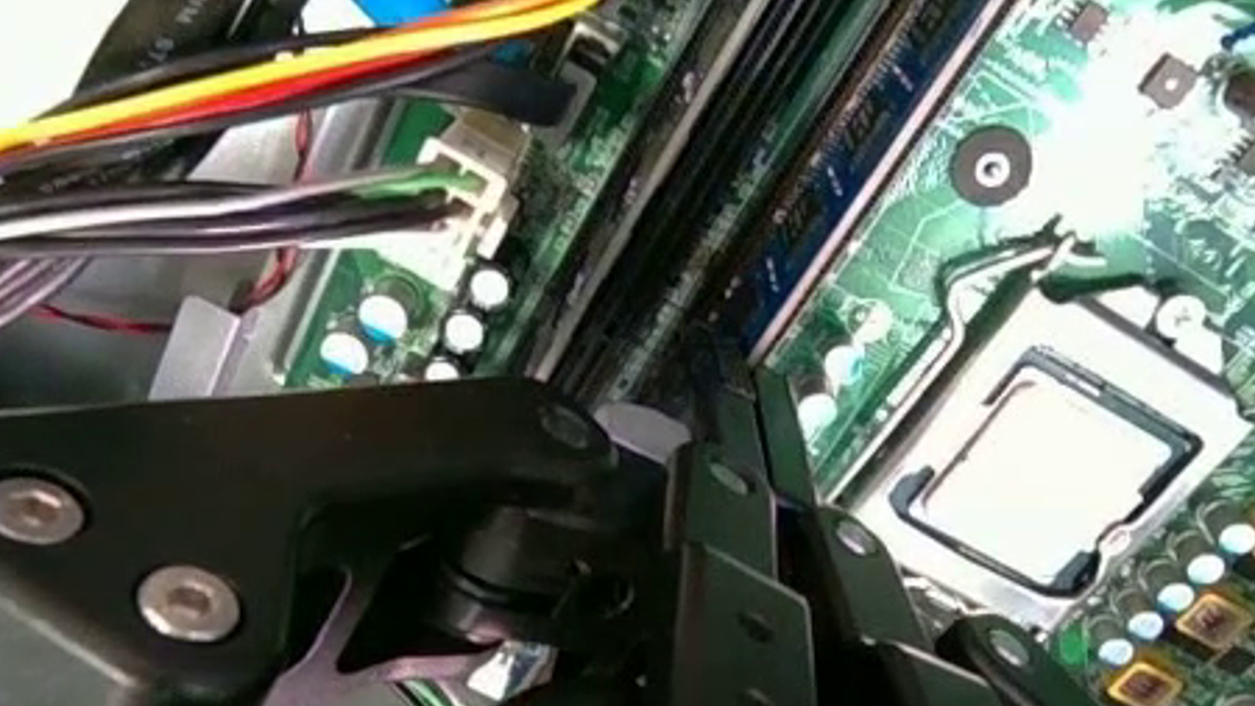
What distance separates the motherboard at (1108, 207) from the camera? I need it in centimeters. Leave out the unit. 16.5
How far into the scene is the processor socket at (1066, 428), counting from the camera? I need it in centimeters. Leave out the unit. 17.9
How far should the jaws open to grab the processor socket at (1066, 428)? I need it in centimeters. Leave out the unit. 5.9
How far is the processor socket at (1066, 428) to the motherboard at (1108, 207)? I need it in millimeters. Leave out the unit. 35
